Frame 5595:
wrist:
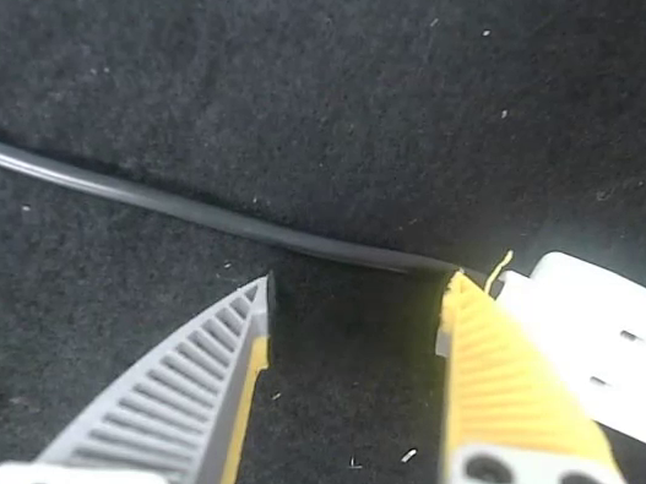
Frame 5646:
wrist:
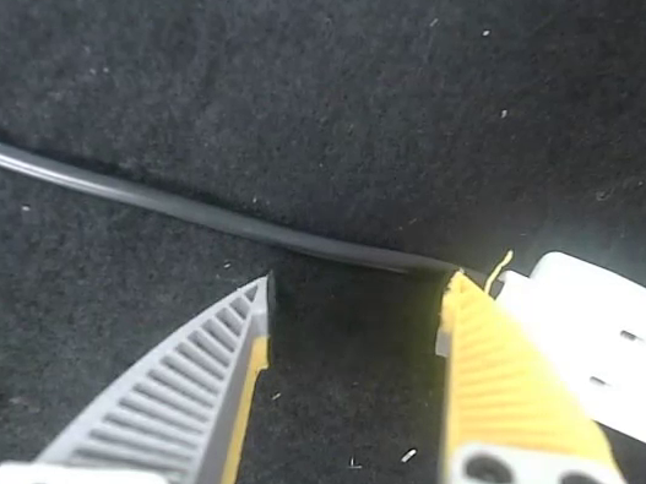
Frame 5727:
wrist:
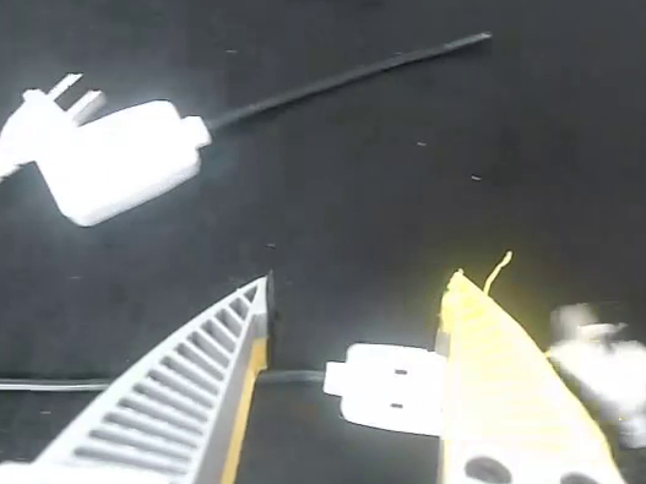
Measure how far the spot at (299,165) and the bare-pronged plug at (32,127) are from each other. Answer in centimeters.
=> 10.1
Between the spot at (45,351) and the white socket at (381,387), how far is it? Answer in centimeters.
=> 12.3
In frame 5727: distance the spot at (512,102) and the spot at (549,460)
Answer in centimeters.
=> 20.5
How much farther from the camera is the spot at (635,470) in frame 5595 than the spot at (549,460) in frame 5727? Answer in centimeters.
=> 7.8
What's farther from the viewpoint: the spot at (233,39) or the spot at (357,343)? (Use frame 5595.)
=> spot at (357,343)
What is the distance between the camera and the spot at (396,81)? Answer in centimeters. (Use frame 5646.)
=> 11.6
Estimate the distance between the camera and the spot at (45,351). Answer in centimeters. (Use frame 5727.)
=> 20.8
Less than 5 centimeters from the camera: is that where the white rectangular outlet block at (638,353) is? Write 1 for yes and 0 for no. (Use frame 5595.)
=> 0
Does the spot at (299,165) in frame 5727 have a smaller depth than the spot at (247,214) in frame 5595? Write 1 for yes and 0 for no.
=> 0
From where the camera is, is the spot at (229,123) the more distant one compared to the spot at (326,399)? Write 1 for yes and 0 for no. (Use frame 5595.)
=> 0
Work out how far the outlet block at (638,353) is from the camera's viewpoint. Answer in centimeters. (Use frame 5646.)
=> 11.9
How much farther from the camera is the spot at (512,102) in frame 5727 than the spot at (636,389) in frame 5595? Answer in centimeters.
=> 13.0
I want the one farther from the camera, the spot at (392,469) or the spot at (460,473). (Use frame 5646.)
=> spot at (392,469)
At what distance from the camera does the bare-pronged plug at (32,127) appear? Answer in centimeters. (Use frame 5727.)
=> 20.3
